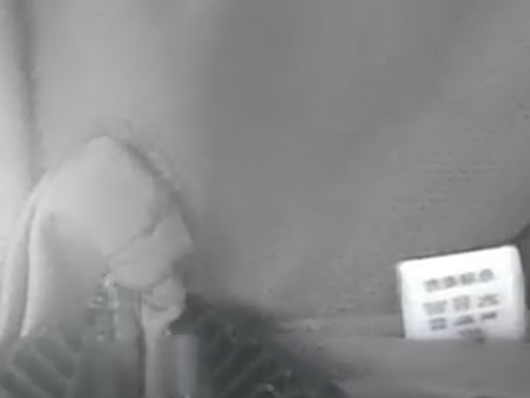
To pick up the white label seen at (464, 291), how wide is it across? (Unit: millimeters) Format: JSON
{"value_mm": 17}
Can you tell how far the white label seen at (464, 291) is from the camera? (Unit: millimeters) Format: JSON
{"value_mm": 119}
